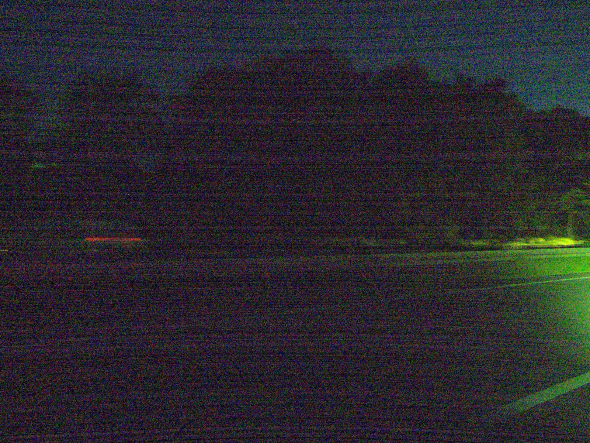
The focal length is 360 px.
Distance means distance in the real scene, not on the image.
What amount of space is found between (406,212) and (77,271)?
34.4 meters

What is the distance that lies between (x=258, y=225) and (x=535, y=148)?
130ft

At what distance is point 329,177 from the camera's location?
112 ft

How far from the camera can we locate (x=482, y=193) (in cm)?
4171

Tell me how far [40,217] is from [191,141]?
2587cm

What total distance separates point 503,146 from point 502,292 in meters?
33.6

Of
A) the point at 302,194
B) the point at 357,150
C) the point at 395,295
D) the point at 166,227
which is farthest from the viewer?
the point at 302,194

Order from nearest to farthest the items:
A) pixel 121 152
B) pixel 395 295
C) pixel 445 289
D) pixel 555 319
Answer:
pixel 555 319 < pixel 395 295 < pixel 445 289 < pixel 121 152

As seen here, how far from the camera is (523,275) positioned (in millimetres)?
10718

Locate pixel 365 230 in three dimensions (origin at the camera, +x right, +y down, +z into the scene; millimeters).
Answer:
(7054, 921, 36326)

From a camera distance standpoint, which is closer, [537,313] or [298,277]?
[537,313]

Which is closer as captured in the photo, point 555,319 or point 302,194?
point 555,319

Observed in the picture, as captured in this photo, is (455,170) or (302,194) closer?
(455,170)

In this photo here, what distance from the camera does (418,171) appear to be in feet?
108

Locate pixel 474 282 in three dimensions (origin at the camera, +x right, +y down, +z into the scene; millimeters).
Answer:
(4767, 1548, 9590)

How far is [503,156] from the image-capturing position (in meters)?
36.1

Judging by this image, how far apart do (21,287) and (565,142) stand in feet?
183

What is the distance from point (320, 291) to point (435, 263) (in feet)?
12.5

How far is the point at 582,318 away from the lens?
19.8 feet

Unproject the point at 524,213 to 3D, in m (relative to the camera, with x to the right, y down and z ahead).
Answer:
(28.69, -0.94, 45.06)

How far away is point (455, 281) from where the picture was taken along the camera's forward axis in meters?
9.15

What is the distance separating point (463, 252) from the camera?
10026 mm

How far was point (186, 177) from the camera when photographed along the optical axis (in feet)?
187
